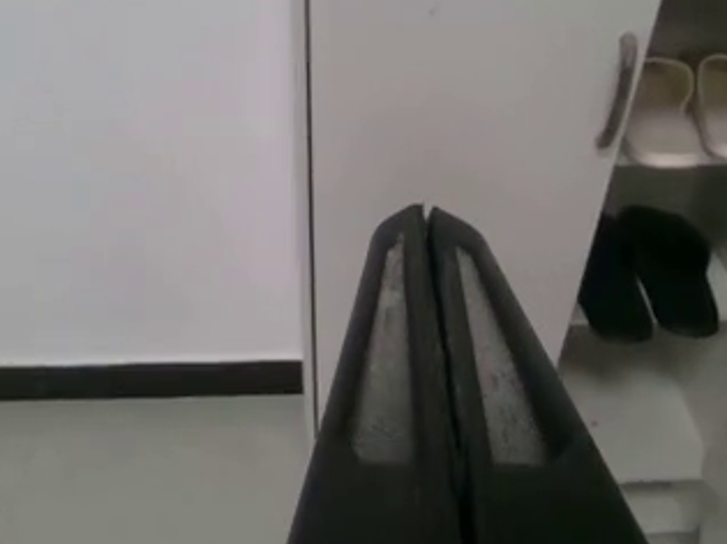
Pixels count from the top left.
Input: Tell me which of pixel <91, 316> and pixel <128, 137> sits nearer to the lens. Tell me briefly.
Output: Should be pixel <128, 137>.
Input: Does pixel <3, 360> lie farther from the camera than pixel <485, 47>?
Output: Yes.
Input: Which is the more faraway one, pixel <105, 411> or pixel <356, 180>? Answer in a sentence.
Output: Pixel <105, 411> is farther.
